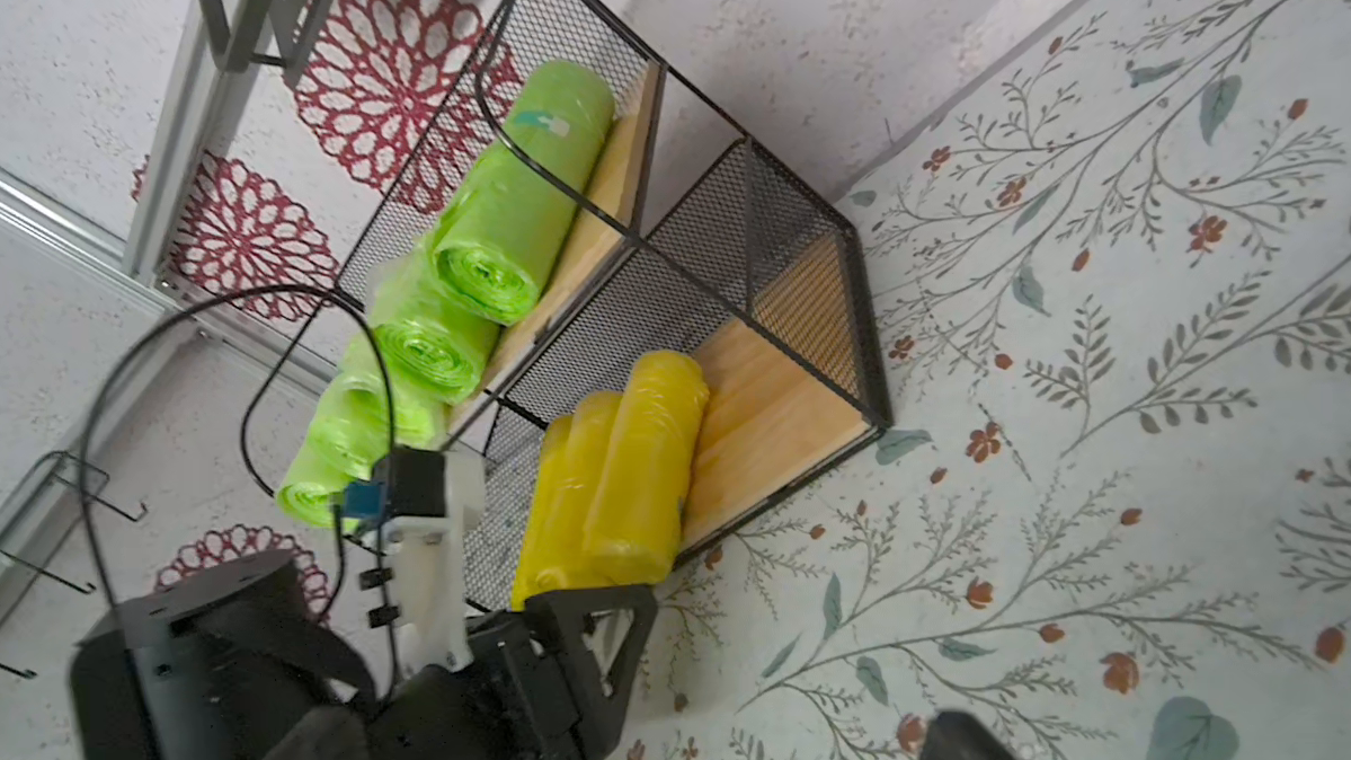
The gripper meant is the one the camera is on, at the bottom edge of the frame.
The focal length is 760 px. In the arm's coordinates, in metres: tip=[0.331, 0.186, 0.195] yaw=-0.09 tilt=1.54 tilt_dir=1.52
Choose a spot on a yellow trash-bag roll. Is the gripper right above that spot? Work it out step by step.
Yellow trash-bag roll: pixel (636, 518)
Spot straight below the gripper: below the picture
Gap right in the picture ≈ -0.170 m
Gap up in the picture ≈ 0.266 m
Picture right, in the arm's axes = (cos(yaw), sin(yaw)) = (cos(-0.09), sin(-0.09)) = (0.996, -0.090)
Picture up, in the arm's axes = (-sin(yaw), cos(yaw)) = (0.090, 0.996)
Move = gap right × picture right + gap up × picture up = -0.170 × (0.996, -0.090) + 0.266 × (0.090, 0.996) = (-0.145, 0.280) m
Target = tip + move = (0.331, 0.186) + (-0.145, 0.280) = (0.186, 0.466) m
Length of the move = √((-0.145)² + 0.280²) = 0.315 m
Lined up (within 0.02 m)? 0.315 ≥ 0.02, so no
